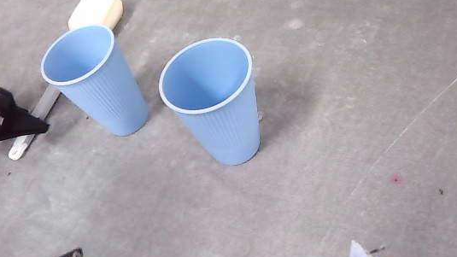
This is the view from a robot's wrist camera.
Q1. Could a parallel gripper set to 10 centimetres close around the blue ribbed cup at (84, 63)?
A1. yes

Q2. Depth to the blue ribbed cup at (84, 63), please. In cm, please. No need to be exact.
A2. approx. 43 centimetres

